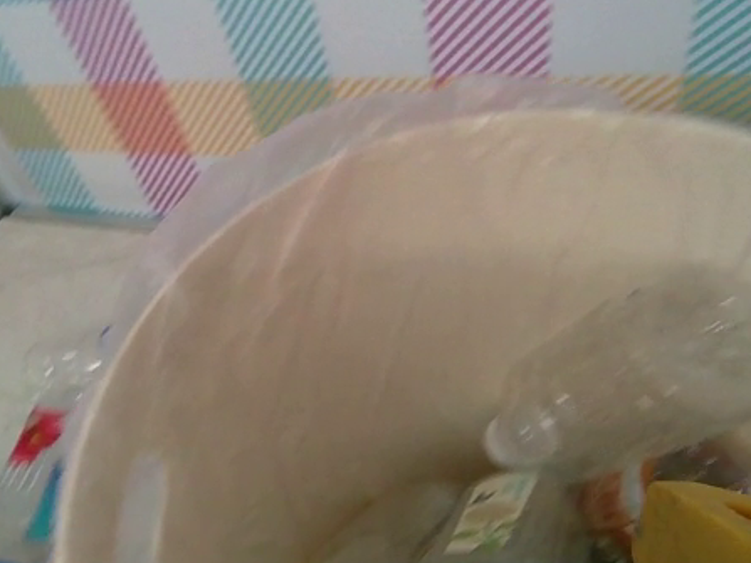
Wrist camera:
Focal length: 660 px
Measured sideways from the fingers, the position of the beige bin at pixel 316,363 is 0.3 in right.
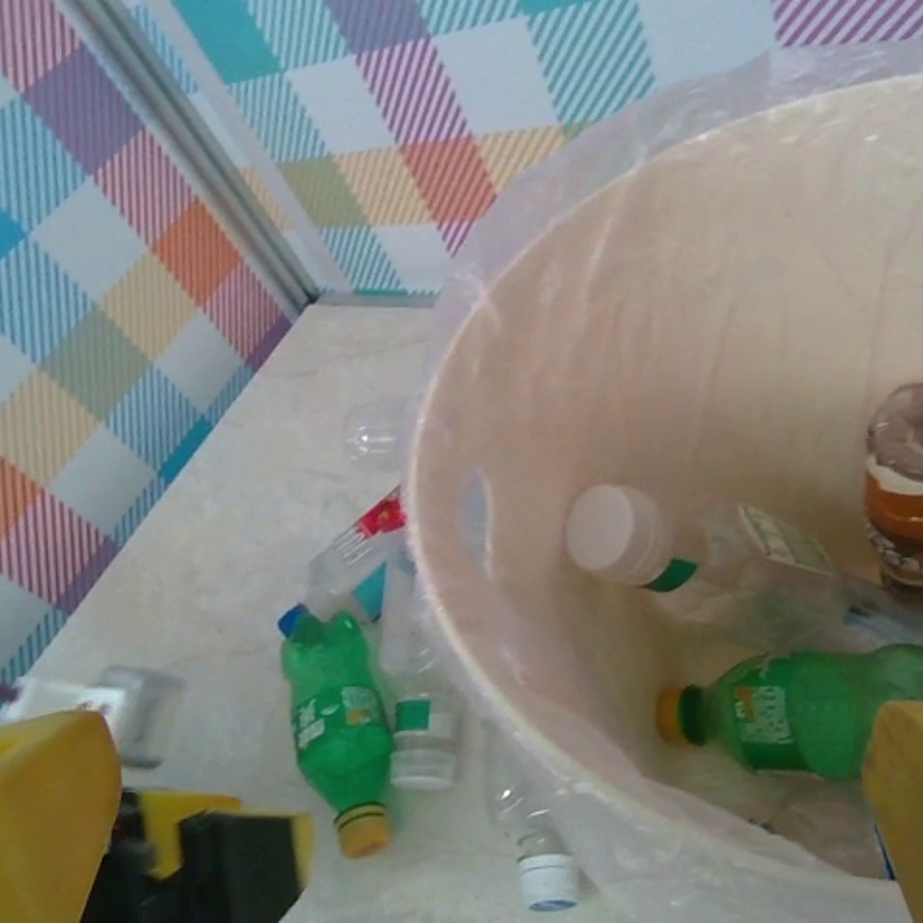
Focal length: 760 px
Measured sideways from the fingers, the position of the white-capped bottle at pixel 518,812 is 0.8 in right.
